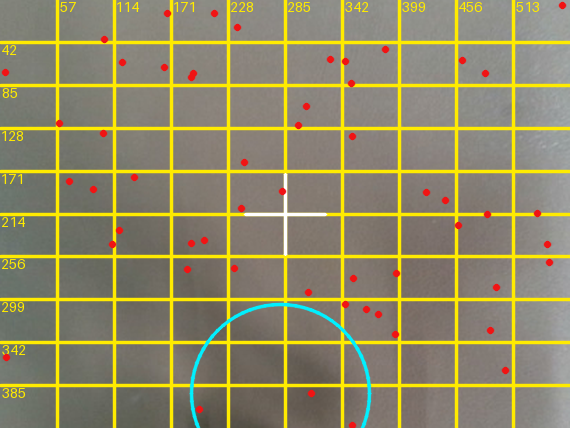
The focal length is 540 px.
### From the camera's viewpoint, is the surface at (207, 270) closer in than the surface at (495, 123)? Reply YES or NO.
NO

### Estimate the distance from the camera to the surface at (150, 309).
17.6 centimetres, roughly.

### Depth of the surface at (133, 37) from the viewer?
The surface at (133, 37) sits about 16.6 centimetres away.

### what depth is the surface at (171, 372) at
It's roughly 17.5 centimetres from the lens.

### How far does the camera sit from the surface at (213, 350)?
17.0 centimetres or so.

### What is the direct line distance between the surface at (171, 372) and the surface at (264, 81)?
9.6 centimetres

